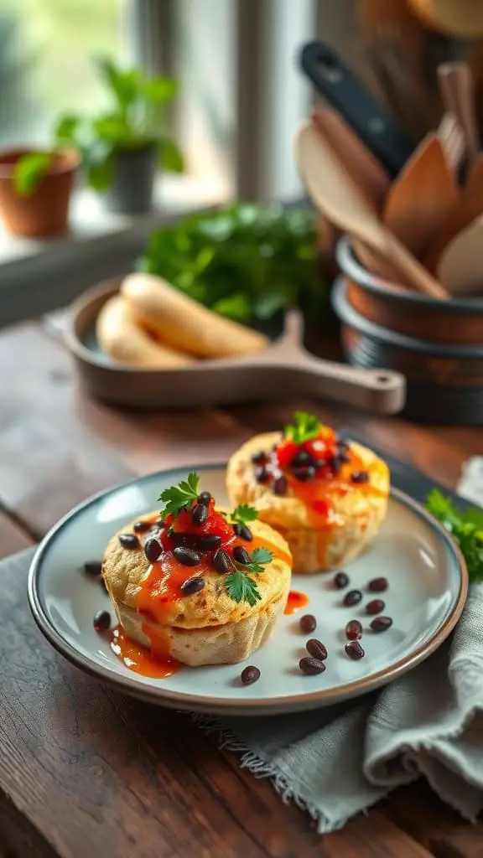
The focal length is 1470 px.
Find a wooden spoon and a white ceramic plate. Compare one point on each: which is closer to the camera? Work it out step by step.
Wooden spoon: pixel (353, 208), depth ~ 107.0 cm
White ceramic plate: pixel (283, 679), depth ~ 80.8 cm
Compare the depths: 80.8 < 107.0
Answer: white ceramic plate
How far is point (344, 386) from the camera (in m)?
1.053
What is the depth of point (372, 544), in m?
0.908
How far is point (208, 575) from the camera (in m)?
0.806
